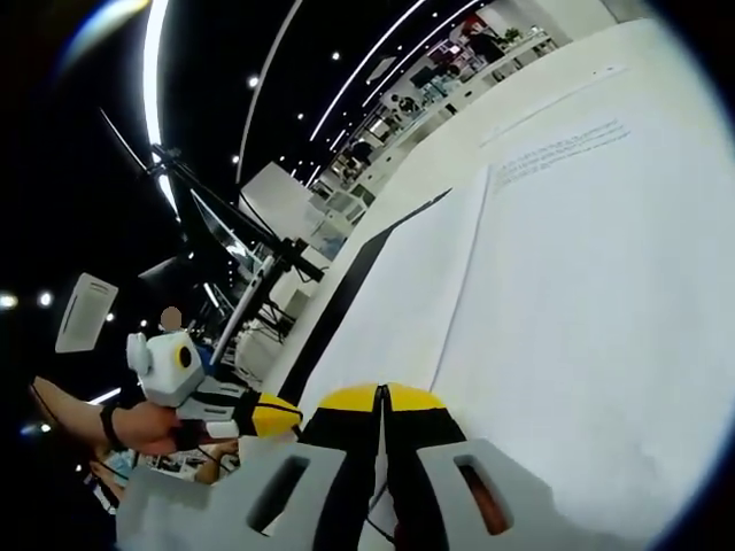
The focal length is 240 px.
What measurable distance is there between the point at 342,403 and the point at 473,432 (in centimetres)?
5.3

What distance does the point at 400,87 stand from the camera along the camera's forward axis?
435.2 centimetres

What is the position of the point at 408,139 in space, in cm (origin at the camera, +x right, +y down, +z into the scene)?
(35.0, -156.9, 235.8)

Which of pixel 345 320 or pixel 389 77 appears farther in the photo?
pixel 389 77

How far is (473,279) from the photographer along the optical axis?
0.445ft

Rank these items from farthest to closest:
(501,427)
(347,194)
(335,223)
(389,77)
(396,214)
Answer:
(389,77) > (335,223) > (347,194) > (396,214) > (501,427)

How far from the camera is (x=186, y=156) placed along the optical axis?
7.363ft

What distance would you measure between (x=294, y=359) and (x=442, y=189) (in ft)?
1.109

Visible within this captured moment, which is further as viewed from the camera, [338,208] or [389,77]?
[389,77]

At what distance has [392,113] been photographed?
465.6 cm

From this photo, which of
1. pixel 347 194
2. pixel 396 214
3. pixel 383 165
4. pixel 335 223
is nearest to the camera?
pixel 396 214

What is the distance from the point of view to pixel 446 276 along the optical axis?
0.163 meters

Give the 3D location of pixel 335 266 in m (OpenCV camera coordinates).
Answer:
(-0.093, -0.032, 0.551)

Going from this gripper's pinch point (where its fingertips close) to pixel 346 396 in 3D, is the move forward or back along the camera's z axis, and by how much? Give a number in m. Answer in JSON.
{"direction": "back", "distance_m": 0.033}

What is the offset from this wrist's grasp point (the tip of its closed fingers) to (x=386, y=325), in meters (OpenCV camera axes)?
(0.004, -0.026, 0.066)

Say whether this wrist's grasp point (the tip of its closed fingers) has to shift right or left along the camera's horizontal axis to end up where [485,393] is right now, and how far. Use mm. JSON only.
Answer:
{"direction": "right", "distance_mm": 39}

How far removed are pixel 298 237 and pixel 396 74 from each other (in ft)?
15.607

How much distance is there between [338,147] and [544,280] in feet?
19.545

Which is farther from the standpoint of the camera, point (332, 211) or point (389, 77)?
point (389, 77)

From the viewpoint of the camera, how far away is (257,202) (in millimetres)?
4005

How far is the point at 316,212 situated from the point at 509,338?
4.317 m

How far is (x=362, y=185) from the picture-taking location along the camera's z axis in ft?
9.251

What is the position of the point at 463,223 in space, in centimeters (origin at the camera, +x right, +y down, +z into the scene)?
(7.2, -4.8, 19.0)

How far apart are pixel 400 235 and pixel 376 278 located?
7.0 cm

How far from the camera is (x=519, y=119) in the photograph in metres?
0.243

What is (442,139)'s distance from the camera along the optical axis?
571 mm

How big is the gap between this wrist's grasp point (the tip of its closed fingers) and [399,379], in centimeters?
1.3
